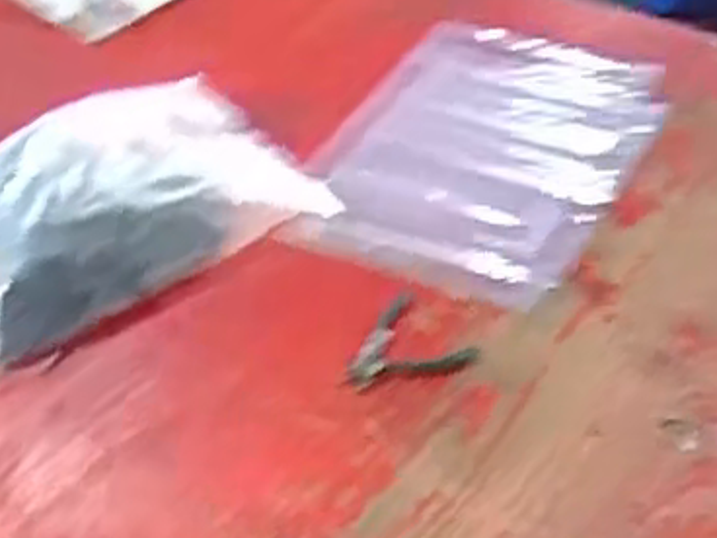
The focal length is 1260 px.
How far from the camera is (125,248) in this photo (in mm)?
1148

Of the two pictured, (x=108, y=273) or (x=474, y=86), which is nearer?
(x=108, y=273)

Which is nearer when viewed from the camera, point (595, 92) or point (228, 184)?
point (228, 184)

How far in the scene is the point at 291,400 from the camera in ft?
3.482

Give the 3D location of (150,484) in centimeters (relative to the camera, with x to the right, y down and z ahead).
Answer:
(-16.4, 17.1, 99.1)

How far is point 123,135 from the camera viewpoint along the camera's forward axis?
1.316 m

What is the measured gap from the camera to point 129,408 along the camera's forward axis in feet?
3.416

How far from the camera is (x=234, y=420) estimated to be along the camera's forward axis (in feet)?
3.418

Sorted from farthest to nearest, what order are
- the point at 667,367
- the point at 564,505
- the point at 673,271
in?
the point at 673,271 > the point at 667,367 > the point at 564,505

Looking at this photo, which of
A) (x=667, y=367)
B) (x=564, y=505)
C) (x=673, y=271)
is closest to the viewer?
(x=564, y=505)

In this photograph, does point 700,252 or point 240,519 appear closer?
point 240,519

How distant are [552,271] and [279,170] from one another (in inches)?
11.18

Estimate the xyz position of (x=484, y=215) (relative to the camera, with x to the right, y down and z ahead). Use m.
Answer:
(0.120, -0.051, 1.224)

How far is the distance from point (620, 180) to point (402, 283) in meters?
0.268

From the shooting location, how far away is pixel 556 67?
1.425 m

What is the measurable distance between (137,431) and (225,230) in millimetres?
242

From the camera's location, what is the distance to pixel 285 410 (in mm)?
1052

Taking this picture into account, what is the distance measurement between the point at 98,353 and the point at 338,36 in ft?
1.629

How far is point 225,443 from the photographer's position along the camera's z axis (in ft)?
3.358

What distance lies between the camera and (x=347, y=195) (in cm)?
124.0

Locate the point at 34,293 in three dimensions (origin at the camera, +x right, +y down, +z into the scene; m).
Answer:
(-0.288, 0.022, 1.105)

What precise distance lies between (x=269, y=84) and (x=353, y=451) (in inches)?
21.13

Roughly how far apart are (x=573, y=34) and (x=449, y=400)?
1.940 ft
